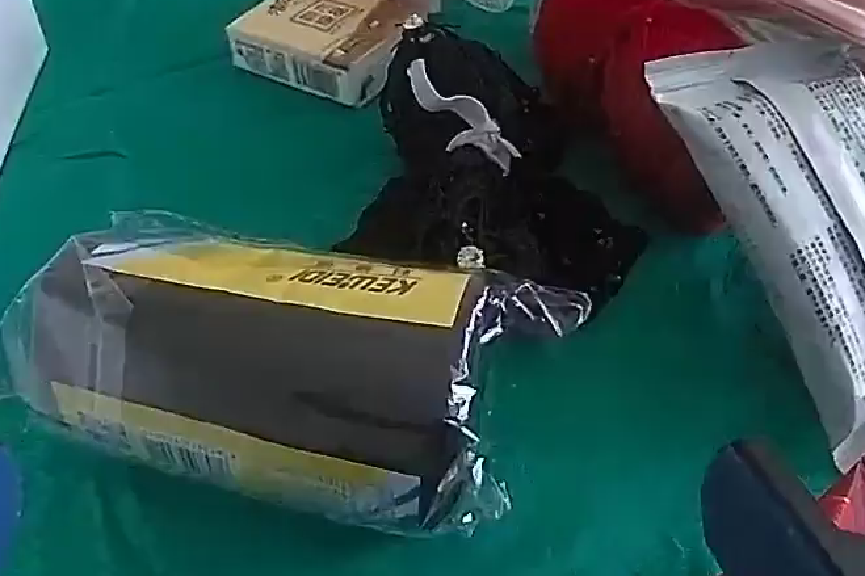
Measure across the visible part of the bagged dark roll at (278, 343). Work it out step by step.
Physical size ≈ 6.0 cm
Opposite edges: (235, 491), (305, 251)
Size in pixels = √((305 - 235)² + (491 - 251)²) = 250 px
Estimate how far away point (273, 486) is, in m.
0.179
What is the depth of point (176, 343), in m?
0.180
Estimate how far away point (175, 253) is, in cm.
19.9
